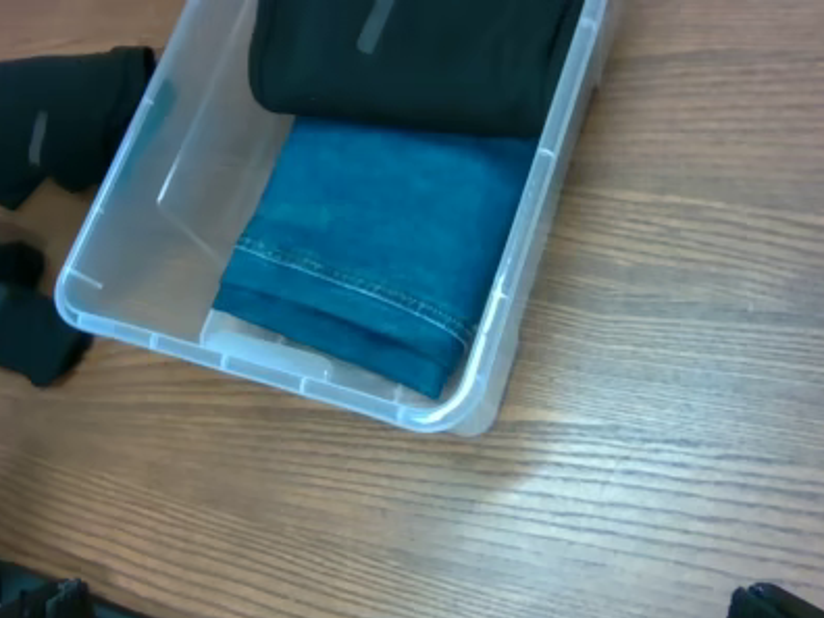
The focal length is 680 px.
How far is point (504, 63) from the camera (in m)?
0.40
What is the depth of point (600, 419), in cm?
43.0
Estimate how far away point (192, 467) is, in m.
0.51
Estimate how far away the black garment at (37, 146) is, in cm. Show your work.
Real span ≈ 14.8 cm
Edge pixels: (18, 204), (69, 56)
Span in pixels = √((69 - 18)² + (204 - 56)²) = 157 px
Depth = focal length · real span / span in pixels = 680 · 14.8 / 157 = 64.1 cm
